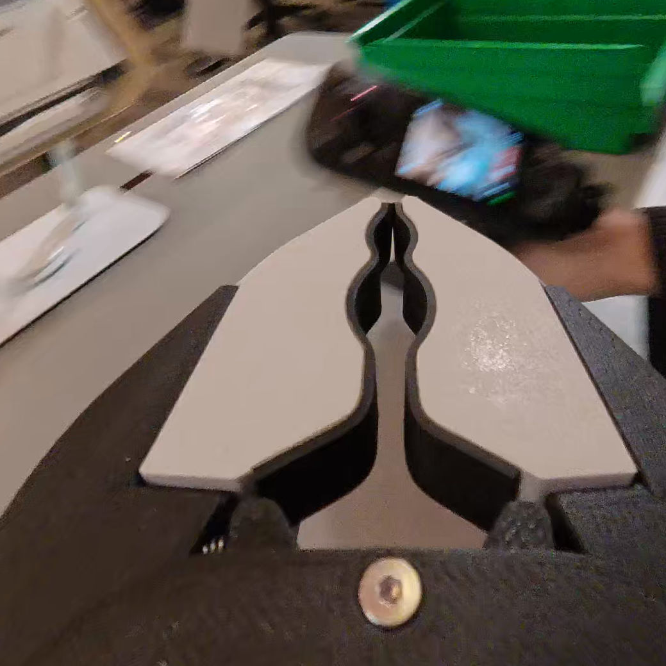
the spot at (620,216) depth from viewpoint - 23.6 centimeters
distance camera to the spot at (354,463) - 7.7 centimeters
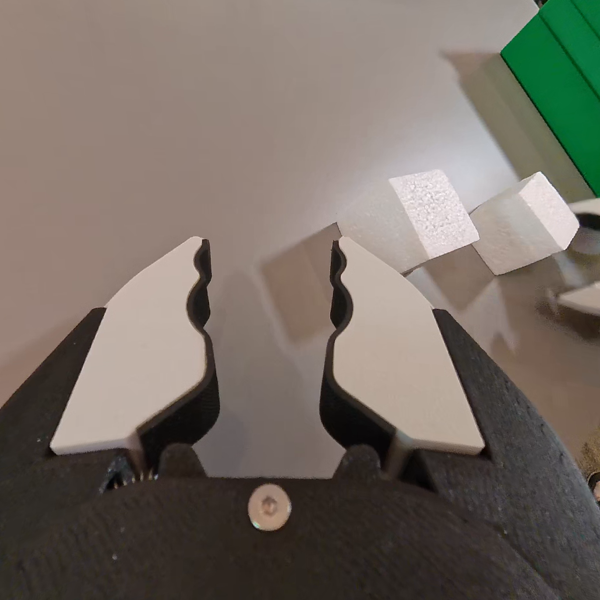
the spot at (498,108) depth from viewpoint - 38.3 centimeters
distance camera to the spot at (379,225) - 19.7 centimeters
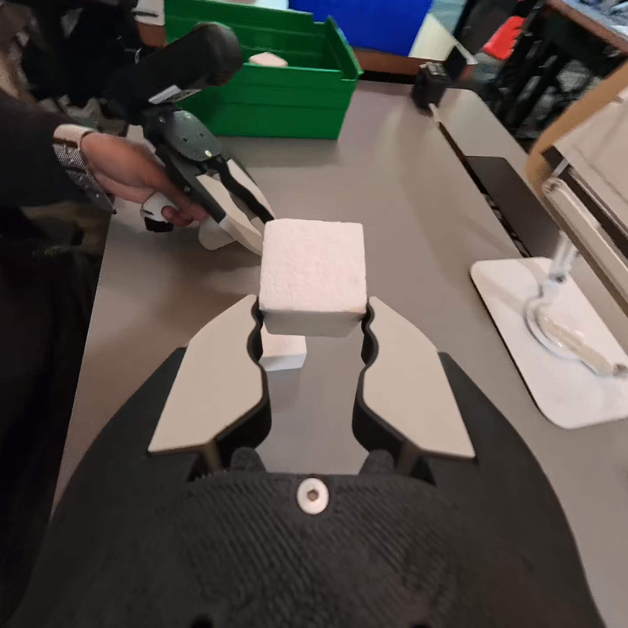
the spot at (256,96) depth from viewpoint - 39.2 centimeters
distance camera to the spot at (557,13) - 138.6 centimeters
